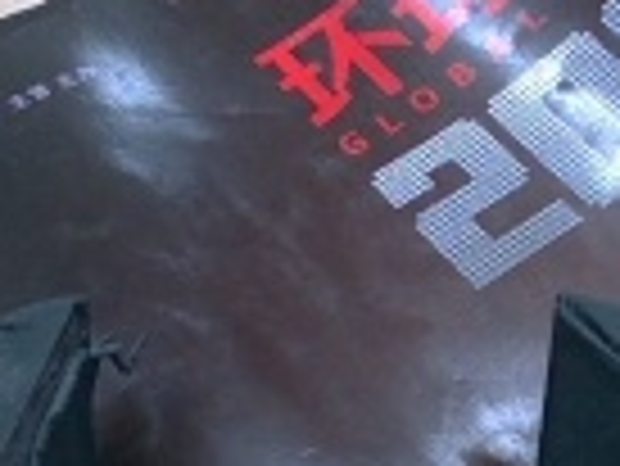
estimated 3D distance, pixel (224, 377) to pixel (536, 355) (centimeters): 3.3
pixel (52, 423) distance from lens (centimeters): 8.0
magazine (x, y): (527, 341)
